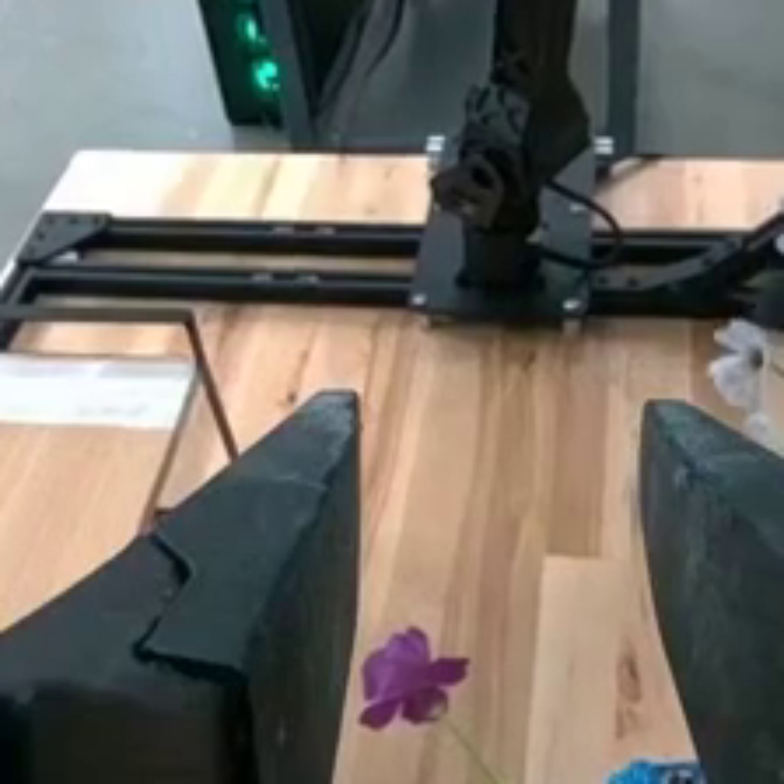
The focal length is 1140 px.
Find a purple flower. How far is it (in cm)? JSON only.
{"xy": [411, 677], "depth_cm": 35.3}
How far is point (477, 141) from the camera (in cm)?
74.4
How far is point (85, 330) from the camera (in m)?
0.838
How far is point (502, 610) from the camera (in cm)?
64.2
